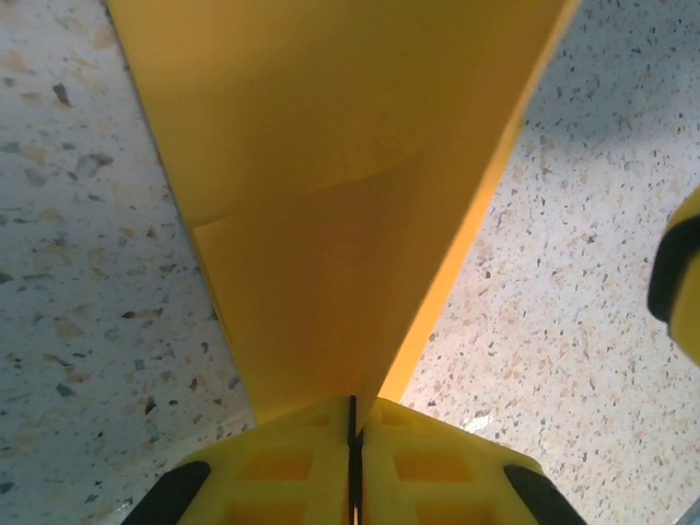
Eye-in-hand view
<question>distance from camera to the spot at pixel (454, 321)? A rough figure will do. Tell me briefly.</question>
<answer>Somewhere near 5 in.</answer>
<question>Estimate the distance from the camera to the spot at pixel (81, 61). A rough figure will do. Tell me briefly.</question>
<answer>Depth: 3 in.</answer>
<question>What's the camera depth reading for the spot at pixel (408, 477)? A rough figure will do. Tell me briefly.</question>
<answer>Around 3 in.</answer>
